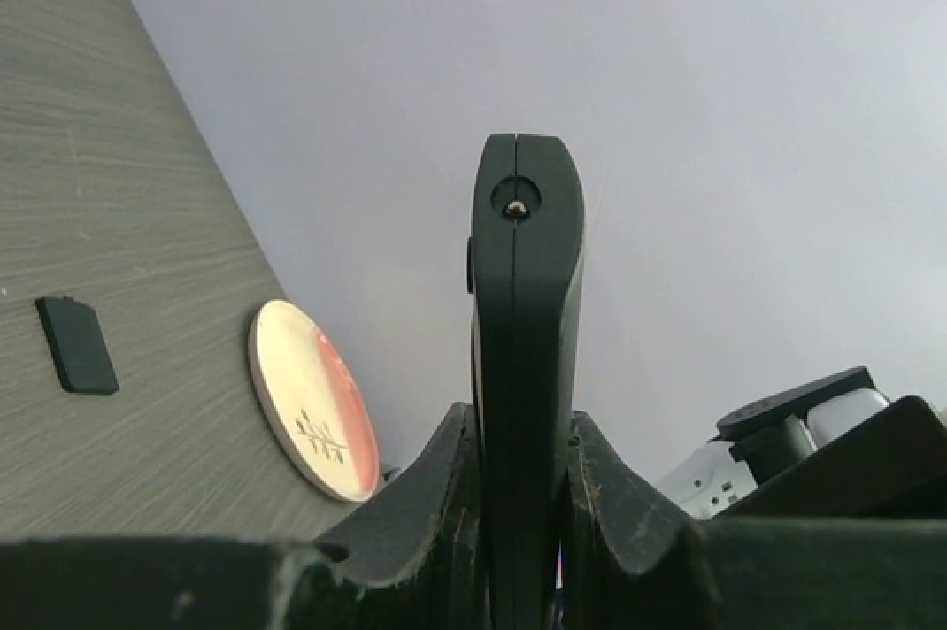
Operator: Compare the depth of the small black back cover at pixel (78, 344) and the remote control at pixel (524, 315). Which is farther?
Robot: the small black back cover
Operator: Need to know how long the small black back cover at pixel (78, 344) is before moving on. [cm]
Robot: 6.1 cm
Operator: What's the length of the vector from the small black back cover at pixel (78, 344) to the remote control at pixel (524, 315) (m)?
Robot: 0.409 m
